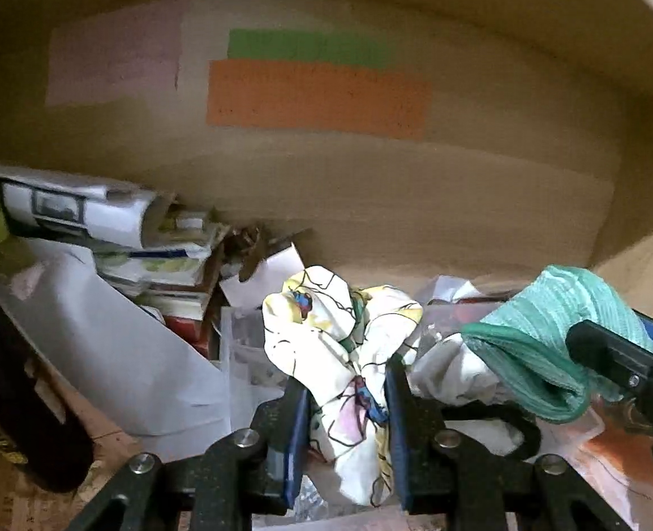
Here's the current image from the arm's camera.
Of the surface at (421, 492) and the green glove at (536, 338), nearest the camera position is the surface at (421, 492).
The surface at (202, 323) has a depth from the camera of 272 millimeters.
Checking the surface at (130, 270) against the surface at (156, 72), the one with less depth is the surface at (130, 270).
